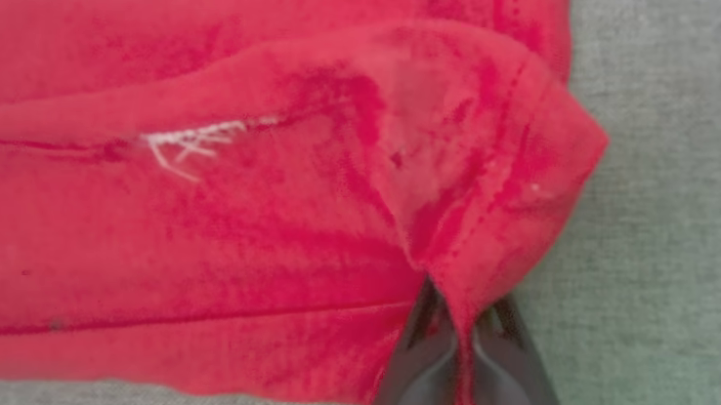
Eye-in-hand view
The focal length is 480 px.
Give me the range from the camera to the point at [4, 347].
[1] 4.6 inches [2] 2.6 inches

1

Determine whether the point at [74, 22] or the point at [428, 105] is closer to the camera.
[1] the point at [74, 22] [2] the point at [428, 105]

2

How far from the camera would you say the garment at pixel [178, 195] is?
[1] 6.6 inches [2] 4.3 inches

2

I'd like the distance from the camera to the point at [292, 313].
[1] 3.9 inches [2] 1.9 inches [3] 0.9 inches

1

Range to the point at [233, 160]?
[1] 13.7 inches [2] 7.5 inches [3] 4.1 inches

3

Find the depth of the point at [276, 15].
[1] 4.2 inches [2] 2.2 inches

1

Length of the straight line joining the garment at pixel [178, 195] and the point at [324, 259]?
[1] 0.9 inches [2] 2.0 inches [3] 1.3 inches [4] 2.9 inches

3

